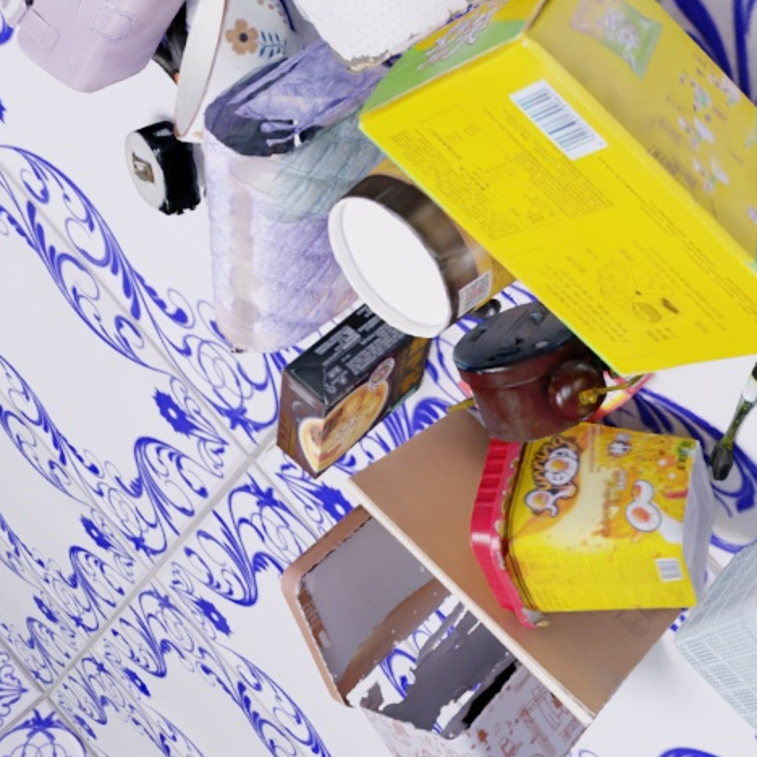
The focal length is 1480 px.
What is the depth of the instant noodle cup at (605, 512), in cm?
89.3
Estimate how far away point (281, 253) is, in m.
1.115
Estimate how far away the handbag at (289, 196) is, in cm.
92.7
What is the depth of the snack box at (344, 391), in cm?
104.3
